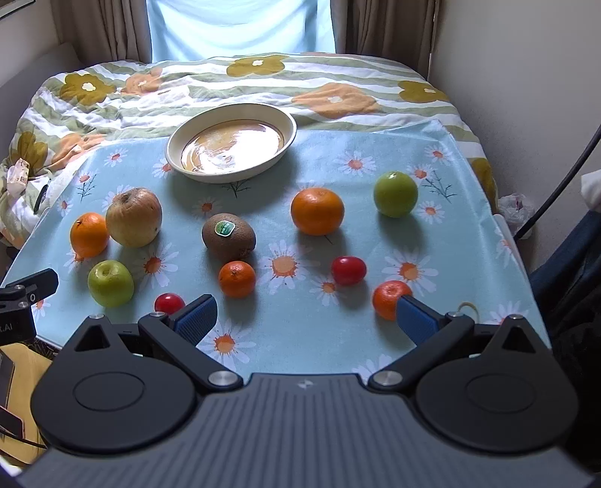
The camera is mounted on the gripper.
If the arm picks up the kiwi at pixel column 239, row 244 and sets it down on the red tomato at pixel column 349, row 270, is its sideways motion in the image rightward? Yes
If the kiwi at pixel column 239, row 244 started tipping sideways toward the green apple at pixel column 109, row 278, which side of the kiwi at pixel column 239, row 244, left or right as the camera sees it, would need a brace? Left
If this image were shown on a transparent display and viewed from its back, is the green apple at pixel column 109, row 278 to the right or left of the red tomato at pixel column 349, row 270? Right
